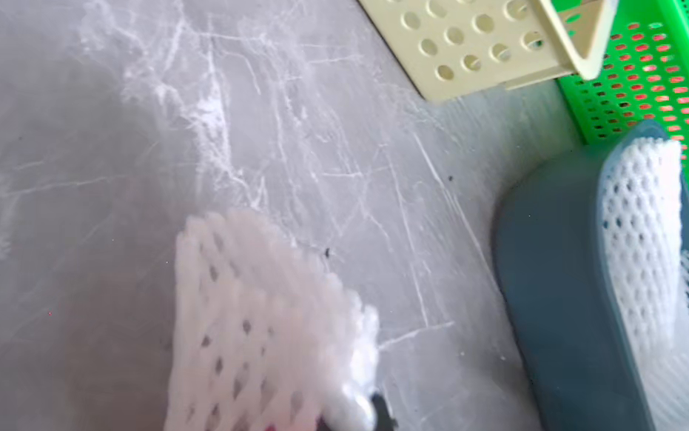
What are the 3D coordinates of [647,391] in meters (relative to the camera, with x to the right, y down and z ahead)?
(0.149, 0.078, 0.253)

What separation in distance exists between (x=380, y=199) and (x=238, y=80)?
0.268ft

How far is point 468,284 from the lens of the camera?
0.863 feet

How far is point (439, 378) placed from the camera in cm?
24.1

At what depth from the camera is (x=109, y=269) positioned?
0.149 meters

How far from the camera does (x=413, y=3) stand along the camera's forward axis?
0.208m

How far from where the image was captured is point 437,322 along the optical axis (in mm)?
243

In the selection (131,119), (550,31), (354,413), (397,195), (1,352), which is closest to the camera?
(354,413)

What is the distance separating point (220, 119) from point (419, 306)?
122 mm

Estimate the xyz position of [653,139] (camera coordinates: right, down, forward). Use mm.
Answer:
(166, -39, 259)

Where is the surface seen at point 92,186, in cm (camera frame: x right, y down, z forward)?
(-7.3, -0.9, 14.7)

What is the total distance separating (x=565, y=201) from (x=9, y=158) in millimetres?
229

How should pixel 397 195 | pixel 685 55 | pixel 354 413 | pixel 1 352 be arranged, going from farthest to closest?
pixel 685 55 → pixel 397 195 → pixel 1 352 → pixel 354 413

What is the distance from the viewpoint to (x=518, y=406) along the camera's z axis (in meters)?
0.282

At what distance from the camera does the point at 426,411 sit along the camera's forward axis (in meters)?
0.233

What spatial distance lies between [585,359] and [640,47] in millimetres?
184

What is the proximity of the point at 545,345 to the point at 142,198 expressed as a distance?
8.23 inches

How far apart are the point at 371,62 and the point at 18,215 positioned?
15.3cm

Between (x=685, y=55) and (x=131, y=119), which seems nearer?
(x=131, y=119)

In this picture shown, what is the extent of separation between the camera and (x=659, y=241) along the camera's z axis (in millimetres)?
253

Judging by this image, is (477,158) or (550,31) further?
(477,158)

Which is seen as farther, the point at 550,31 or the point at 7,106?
the point at 550,31

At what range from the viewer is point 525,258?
0.259 m
